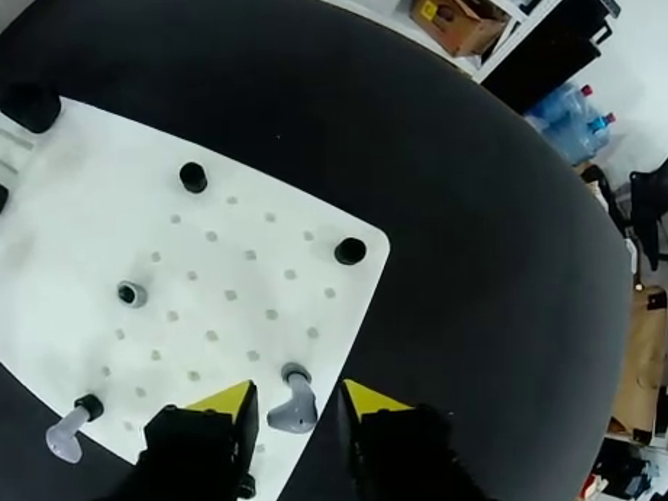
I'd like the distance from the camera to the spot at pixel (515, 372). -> 6.5 inches
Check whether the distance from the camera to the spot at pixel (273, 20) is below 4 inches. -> no
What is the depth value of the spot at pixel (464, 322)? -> 6.3 inches
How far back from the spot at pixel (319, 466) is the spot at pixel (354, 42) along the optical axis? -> 2.6 inches
